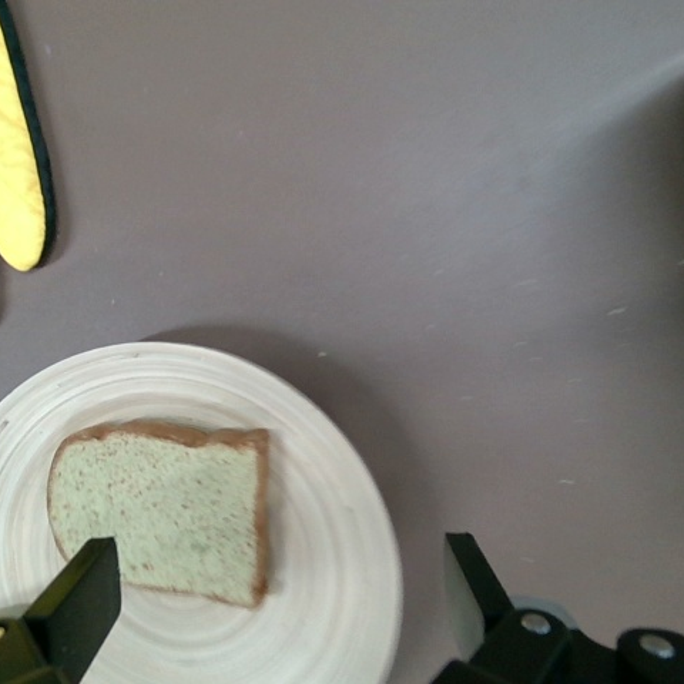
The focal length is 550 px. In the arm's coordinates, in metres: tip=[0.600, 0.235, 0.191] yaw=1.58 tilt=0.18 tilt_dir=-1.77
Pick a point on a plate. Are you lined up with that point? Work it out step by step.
Plate: at (325, 626)
Spot straight below the gripper: (351, 411)
Gap right in the picture ≈ -0.015 m
Gap up in the picture ≈ -0.136 m
Picture right, in the arm's axes = (cos(yaw), sin(yaw)) = (cos(1.58), sin(1.58)) = (-0.009, 1.000)
Picture up, in the arm's axes = (-sin(yaw), cos(yaw)) = (-1.000, -0.009)
Move = gap right × picture right + gap up × picture up = -0.015 × (-0.009, 1.000) + (-0.136) × (-1.000, -0.009) = (0.136, -0.014) m
Target = tip + move = (0.600, 0.235) + (0.136, -0.014) = (0.736, 0.221) m
Distance to move = √(0.136² + (-0.014)²) = 0.137 m
Lined up (within 0.02 m)? 0.137 ≥ 0.02, so no
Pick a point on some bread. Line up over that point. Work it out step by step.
Bread: at (177, 492)
Spot straight below the gripper: (351, 411)
Gap right in the picture ≈ -0.106 m
Gap up in the picture ≈ -0.047 m
Picture right, in the arm's axes = (cos(yaw), sin(yaw)) = (cos(1.58), sin(1.58)) = (-0.009, 1.000)
Picture up, in the arm's axes = (-sin(yaw), cos(yaw)) = (-1.000, -0.009)
Move = gap right × picture right + gap up × picture up = -0.106 × (-0.009, 1.000) + (-0.047) × (-1.000, -0.009) = (0.048, -0.106) m
Target = tip + move = (0.600, 0.235) + (0.048, -0.106) = (0.648, 0.129) m
Distance to move = √(0.048² + (-0.106)²) = 0.116 m
Lined up already (within 0.02 m)? 0.116 ≥ 0.02, so no
